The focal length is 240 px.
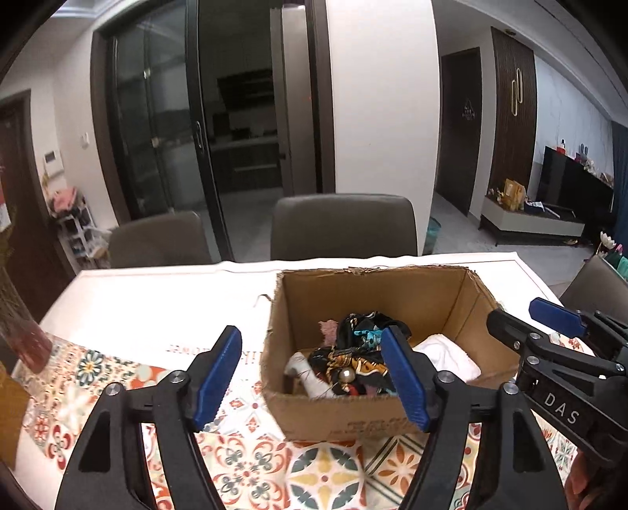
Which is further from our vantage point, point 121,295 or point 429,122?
point 429,122

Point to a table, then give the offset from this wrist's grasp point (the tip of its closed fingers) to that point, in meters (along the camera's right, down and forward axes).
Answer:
(157, 298), offset (-0.347, 0.037, 0.334)

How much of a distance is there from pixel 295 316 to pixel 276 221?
13.61 inches

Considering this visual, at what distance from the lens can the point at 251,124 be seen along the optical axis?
8.723 ft

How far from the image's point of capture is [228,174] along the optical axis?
3.040 meters

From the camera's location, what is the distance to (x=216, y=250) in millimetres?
1642

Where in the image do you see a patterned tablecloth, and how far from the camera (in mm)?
(322,471), 203 mm

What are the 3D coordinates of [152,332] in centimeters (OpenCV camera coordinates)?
(-30.8, 12.7, 38.4)

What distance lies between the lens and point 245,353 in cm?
35.2

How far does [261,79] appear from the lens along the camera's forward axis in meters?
2.300

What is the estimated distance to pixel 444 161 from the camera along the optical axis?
2787 millimetres

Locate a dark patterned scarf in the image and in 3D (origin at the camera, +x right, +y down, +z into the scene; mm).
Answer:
(361, 353), at (49, 84, 220)

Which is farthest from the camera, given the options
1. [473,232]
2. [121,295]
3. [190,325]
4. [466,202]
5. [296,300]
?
[466,202]

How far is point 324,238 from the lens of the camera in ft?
1.960

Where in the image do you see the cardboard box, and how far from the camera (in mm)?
[377,416], 168 mm

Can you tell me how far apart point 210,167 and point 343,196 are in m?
1.059

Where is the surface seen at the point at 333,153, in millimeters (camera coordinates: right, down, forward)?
(116, -589, 1160)

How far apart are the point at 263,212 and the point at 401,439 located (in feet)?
8.594

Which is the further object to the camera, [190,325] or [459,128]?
[459,128]

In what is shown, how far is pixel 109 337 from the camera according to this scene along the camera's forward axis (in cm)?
36.2

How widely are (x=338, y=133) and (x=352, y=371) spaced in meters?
1.182
